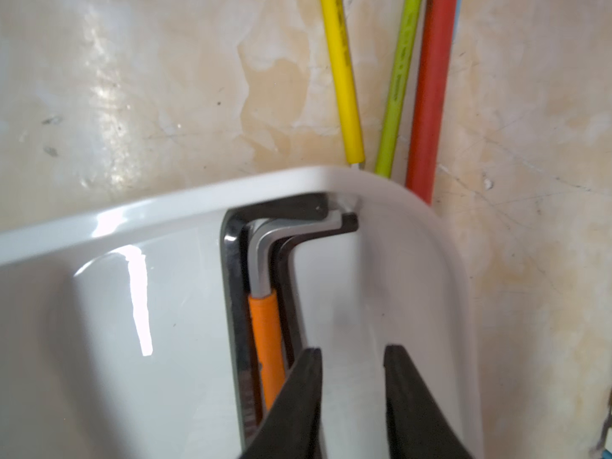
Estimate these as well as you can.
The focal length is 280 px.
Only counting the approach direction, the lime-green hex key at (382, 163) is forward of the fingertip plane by 0.074 m.
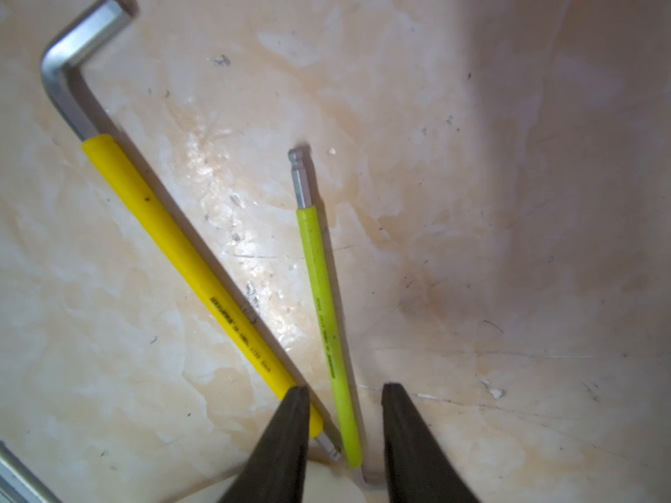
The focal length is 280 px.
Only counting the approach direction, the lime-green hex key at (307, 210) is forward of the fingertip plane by 0.034 m.
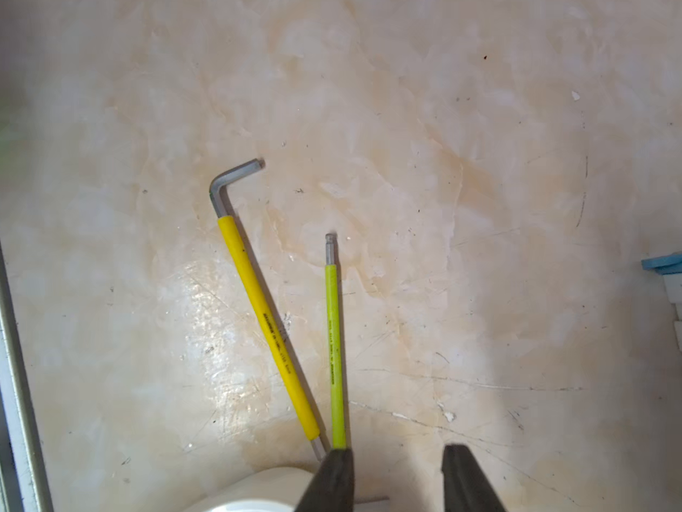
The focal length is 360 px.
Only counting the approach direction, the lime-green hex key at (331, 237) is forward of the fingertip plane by 0.158 m.
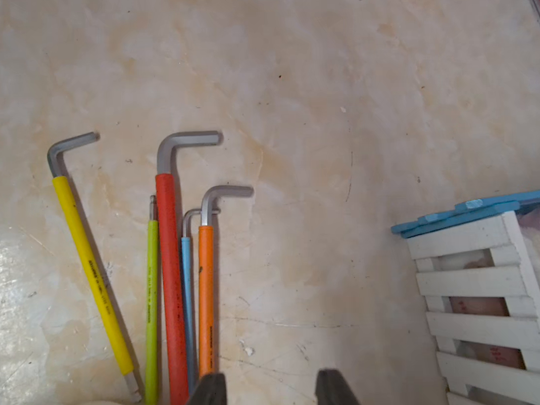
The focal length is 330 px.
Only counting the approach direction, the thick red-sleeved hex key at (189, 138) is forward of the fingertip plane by 0.208 m.
